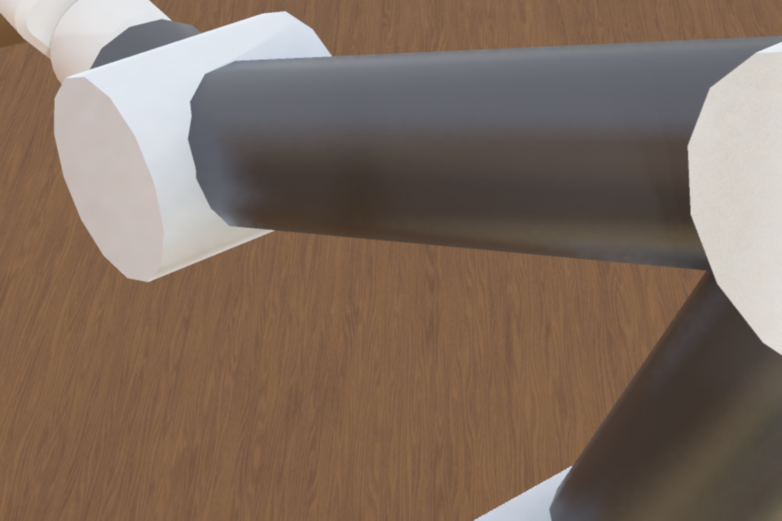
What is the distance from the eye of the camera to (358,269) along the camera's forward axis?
2.442 m

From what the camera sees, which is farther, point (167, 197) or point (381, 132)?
point (167, 197)

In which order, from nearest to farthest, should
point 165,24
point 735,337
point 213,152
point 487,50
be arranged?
1. point 735,337
2. point 487,50
3. point 213,152
4. point 165,24

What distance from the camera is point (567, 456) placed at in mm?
2110

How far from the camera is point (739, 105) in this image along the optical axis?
48.6cm

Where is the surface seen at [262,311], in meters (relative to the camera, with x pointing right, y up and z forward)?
(-0.185, -0.073, 2.356)

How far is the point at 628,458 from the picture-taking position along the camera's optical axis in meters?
0.627

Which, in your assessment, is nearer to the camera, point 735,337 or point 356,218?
point 735,337

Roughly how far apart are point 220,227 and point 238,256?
1689mm

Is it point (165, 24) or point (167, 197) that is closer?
point (167, 197)

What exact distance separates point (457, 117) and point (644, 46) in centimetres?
7.9

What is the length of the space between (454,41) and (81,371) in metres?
1.115

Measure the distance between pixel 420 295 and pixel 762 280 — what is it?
6.193 feet

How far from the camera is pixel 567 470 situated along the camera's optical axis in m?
0.749

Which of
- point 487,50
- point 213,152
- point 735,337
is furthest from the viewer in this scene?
point 213,152

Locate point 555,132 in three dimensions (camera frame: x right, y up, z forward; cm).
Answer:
(5.8, 4.5, 57.9)

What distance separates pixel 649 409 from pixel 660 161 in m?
0.111

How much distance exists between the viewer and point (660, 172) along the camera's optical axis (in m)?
0.542

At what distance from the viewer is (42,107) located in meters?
2.826

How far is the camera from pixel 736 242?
508mm

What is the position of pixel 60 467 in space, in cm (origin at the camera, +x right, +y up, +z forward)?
(-42.1, -26.4, 208.3)

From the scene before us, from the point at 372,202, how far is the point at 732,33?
8.289ft

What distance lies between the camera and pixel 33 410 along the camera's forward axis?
2172 mm
